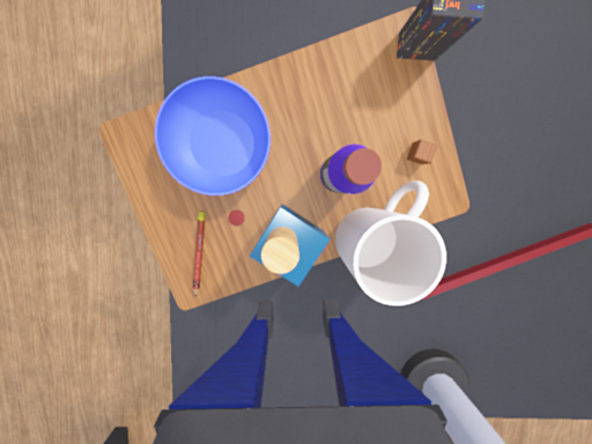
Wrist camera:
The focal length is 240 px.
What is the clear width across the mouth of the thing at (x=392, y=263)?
around 79 millimetres
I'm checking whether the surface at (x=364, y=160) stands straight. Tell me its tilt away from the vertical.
around 90°
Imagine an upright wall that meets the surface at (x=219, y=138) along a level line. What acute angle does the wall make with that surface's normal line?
around 0°
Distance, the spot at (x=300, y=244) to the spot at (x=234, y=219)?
around 103 millimetres
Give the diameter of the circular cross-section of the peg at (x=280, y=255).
around 32 millimetres
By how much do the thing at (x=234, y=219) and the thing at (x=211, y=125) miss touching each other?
around 33 millimetres
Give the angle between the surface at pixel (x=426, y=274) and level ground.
around 90°
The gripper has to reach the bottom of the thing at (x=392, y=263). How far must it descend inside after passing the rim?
around 96 millimetres
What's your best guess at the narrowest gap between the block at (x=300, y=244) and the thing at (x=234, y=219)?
around 29 millimetres
